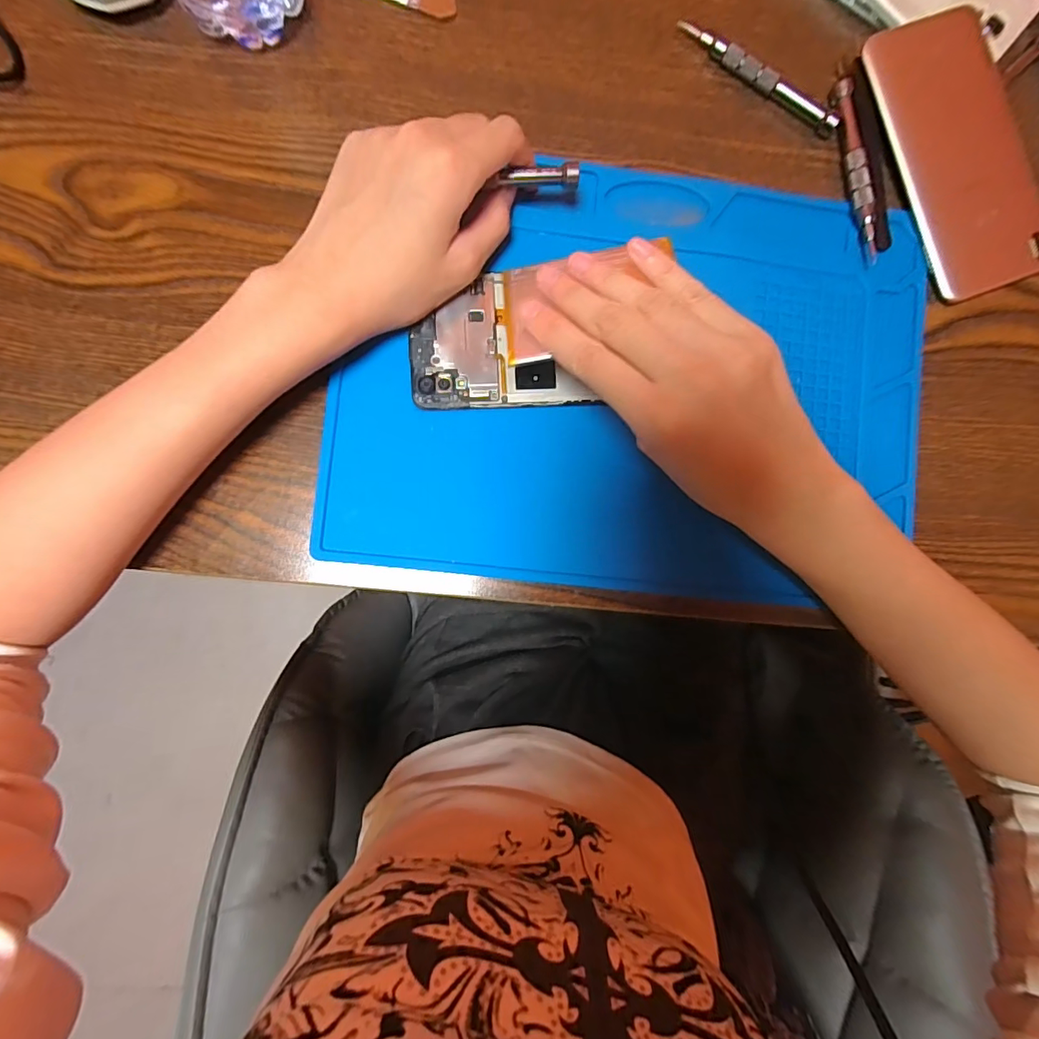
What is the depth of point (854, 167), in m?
0.269
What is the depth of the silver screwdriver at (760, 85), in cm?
27.5
